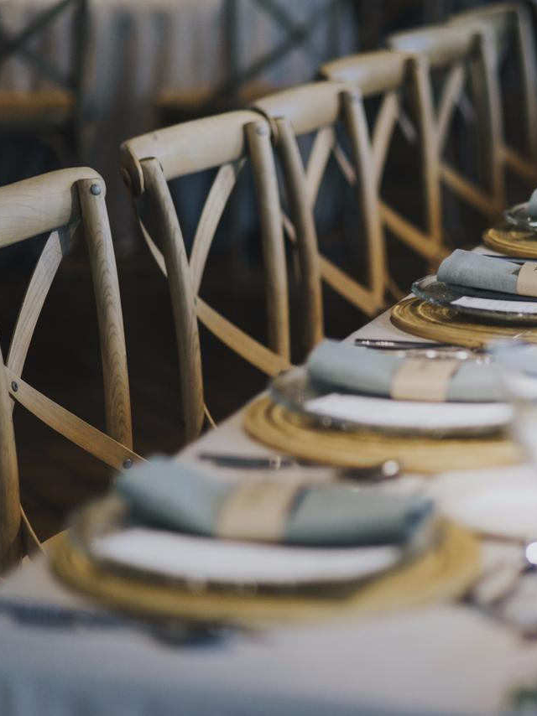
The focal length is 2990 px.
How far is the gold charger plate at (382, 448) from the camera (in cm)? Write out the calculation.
Opposite edges: (243, 415), (520, 462)
True size ≈ 28.1 cm
Apparent size = sqrt((520 - 243)^2 + (462 - 415)^2) = 281 px
Depth = focal length * true size / apparent size = 2990 * 28.1 / 281 = 299.0 cm
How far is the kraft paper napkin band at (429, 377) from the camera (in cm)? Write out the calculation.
Opposite edges: (391, 398), (459, 362)
True size ≈ 7.9 cm
Apparent size = sqrt((459 - 391)^2 + (398 - 362)^2) = 77 px
Depth = focal length * true size / apparent size = 2990 * 7.9 / 77 = 306.8 cm
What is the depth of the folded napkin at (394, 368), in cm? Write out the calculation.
Opposite edges: (304, 364), (508, 390)
True size ≈ 21.3 cm
Apparent size = sqrt((508 - 304)^2 + (390 - 364)^2) = 206 px
Depth = focal length * true size / apparent size = 2990 * 21.3 / 206 = 309.2 cm
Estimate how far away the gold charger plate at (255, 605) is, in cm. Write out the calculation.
Opposite edges: (58, 578), (481, 565)
True size ≈ 38.2 cm
Apparent size = sqrt((481 - 58)^2 + (578 - 565)^2) = 423 px
Depth = focal length * true size / apparent size = 2990 * 38.2 / 423 = 270.0 cm
